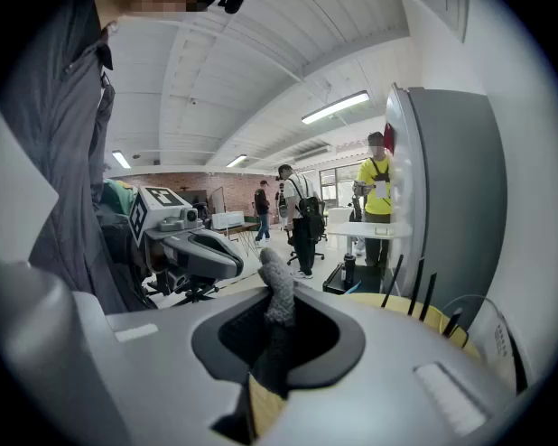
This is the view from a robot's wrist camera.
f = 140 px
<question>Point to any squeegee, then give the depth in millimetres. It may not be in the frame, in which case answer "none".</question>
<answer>none</answer>
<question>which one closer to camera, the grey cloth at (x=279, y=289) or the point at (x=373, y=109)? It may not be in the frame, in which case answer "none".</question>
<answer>The grey cloth at (x=279, y=289)</answer>
